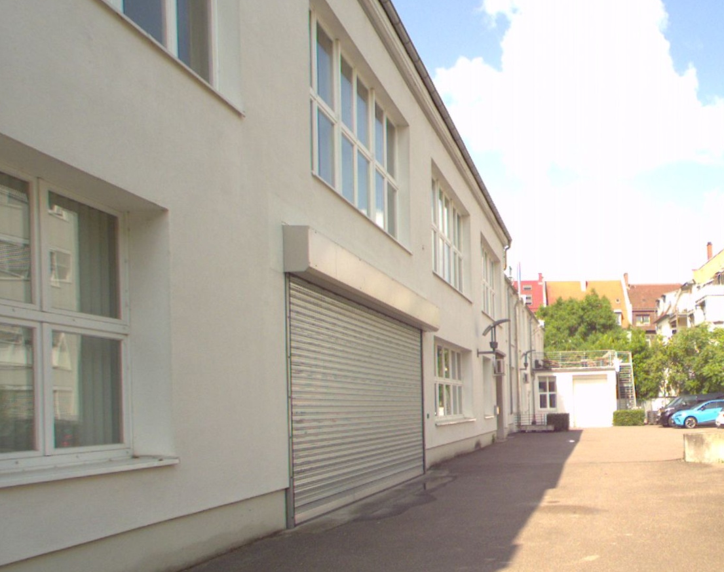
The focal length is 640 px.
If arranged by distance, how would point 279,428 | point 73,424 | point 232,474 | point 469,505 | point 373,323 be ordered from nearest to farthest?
point 73,424 < point 232,474 < point 279,428 < point 469,505 < point 373,323

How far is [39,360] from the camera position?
5.27 metres

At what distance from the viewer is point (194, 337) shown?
7.38 meters

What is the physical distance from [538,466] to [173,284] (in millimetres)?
9281

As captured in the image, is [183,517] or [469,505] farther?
[469,505]

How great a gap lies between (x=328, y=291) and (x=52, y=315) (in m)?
4.76

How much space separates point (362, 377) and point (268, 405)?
3.11m

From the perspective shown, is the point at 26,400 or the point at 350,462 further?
the point at 350,462

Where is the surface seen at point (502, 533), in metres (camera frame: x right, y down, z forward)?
(1.54, 2.79, 6.99)

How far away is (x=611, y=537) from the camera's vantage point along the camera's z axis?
6211mm

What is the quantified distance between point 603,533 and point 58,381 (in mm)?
5164

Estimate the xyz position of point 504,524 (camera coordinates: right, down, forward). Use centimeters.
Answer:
(168, 288, 750)

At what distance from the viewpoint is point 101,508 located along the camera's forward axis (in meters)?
5.71

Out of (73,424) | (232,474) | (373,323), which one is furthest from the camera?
(373,323)

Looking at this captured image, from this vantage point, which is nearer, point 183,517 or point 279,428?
point 183,517

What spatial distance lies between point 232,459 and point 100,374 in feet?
5.19

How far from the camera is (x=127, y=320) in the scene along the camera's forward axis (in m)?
7.44

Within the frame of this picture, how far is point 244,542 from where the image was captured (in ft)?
24.6

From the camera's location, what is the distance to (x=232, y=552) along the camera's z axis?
7.19 metres

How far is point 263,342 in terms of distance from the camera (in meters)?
8.30

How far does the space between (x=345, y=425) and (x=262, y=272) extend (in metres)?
3.07

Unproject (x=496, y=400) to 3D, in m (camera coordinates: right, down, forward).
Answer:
(5.01, 4.20, 24.01)

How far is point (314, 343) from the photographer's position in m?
9.46
